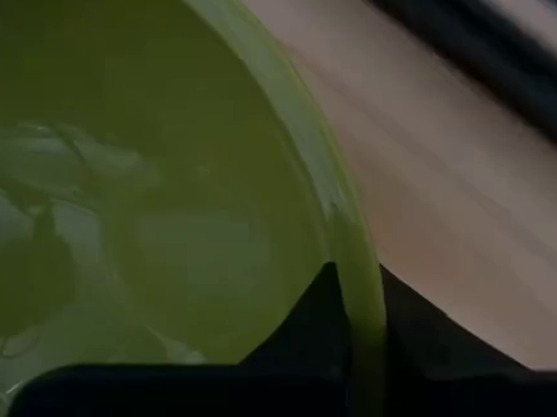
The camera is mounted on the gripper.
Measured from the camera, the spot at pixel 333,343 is 63 millimeters away.
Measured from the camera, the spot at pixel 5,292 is 164 millimeters away.
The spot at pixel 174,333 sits 151 millimeters from the camera.
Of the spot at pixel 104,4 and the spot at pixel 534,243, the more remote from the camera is the spot at pixel 534,243.
